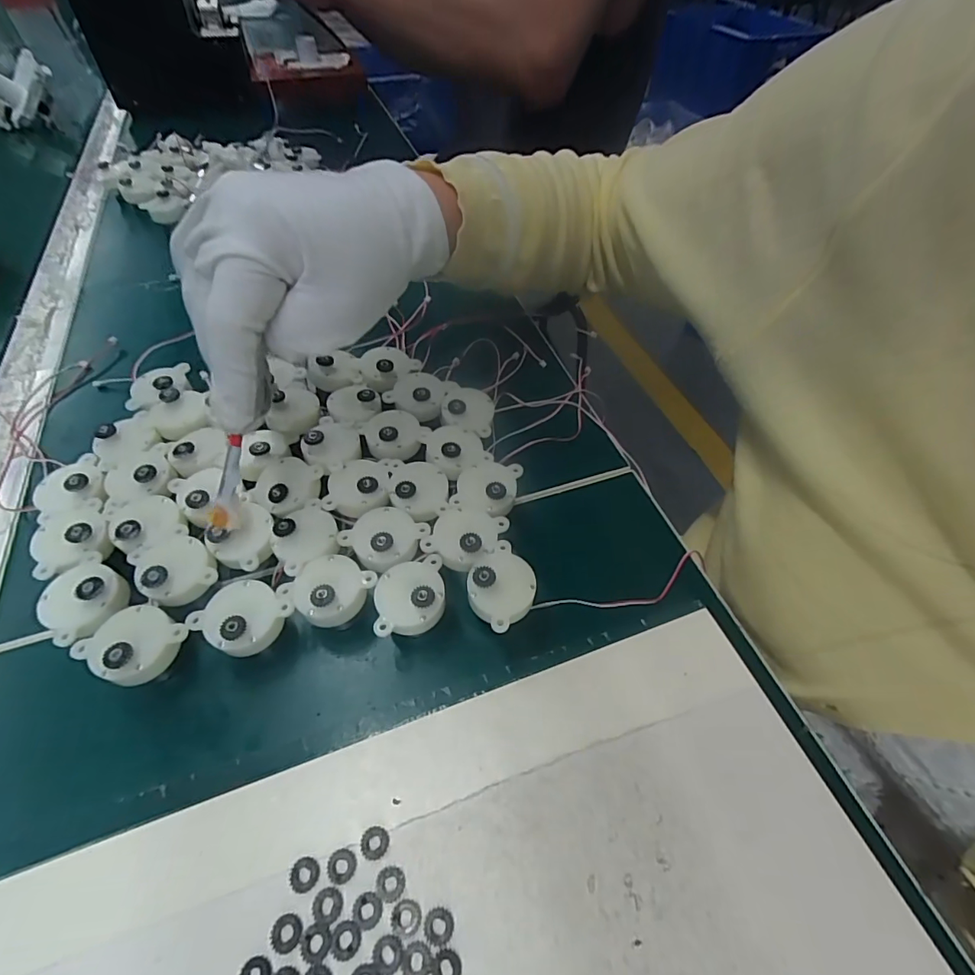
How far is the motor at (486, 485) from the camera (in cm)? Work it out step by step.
Opposite edges: (457, 478), (516, 495)
True span ≈ 3.4 cm
Span in pixels = √((516 - 457)² + (495 - 478)²) = 61 px
Focal length ≈ 490 px
Distance from the camera = focal length · true span / span in pixels = 490 · 3.4 / 61 = 27.3 cm
